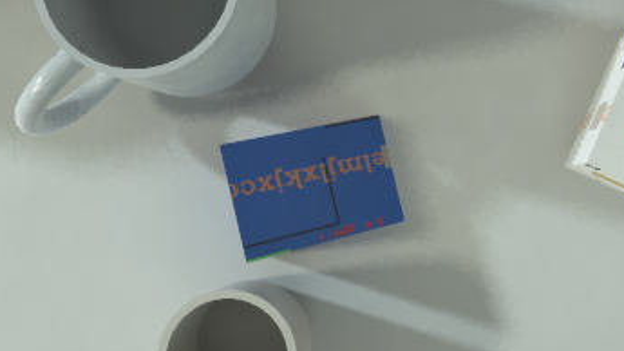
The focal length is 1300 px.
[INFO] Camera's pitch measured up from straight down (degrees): 6
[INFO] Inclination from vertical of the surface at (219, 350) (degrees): 90
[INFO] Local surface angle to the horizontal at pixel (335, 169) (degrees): 42
